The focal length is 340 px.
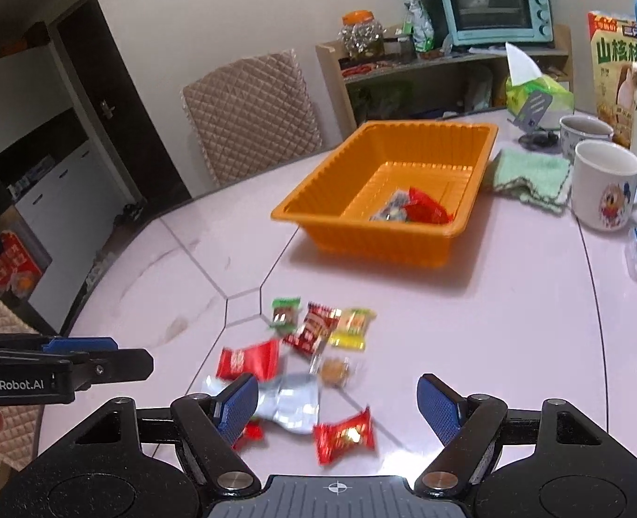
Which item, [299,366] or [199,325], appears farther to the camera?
[199,325]

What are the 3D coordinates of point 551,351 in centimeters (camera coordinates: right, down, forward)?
(19.3, 7.3, 23.6)

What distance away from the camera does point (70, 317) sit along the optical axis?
1878mm

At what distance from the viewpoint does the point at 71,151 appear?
2266 mm

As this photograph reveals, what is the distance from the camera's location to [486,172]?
0.426 metres

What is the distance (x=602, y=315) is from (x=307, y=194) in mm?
353

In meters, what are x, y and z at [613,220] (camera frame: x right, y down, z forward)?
(0.322, -0.053, 0.281)

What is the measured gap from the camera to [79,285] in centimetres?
207.2

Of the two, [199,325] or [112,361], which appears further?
[199,325]

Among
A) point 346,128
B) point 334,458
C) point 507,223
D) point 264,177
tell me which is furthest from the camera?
point 346,128

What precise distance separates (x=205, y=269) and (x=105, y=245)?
251.6 centimetres

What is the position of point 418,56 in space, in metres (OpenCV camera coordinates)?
(0.324, -0.699, 1.015)

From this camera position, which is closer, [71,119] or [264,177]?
[264,177]

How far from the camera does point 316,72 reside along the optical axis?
4.191 feet

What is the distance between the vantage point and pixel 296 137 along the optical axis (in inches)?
47.18

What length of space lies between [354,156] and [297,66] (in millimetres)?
764

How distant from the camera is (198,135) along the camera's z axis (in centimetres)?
115.5

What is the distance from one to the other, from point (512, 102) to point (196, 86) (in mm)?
998

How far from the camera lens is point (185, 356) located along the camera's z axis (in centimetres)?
36.2

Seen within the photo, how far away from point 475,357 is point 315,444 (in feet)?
0.485

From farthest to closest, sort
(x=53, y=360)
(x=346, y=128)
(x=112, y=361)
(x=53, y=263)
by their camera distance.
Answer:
(x=53, y=263), (x=346, y=128), (x=112, y=361), (x=53, y=360)

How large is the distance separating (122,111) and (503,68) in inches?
115.37

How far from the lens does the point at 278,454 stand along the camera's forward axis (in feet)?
0.811
